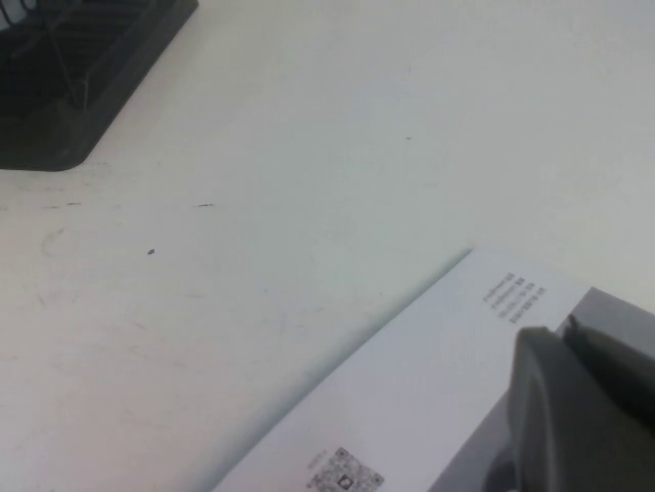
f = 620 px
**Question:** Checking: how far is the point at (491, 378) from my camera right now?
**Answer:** around 25.7 cm

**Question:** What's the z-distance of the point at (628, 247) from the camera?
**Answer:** around 32.2 cm

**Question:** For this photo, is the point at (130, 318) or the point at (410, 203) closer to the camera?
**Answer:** the point at (130, 318)

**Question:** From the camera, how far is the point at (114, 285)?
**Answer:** around 32.0 cm

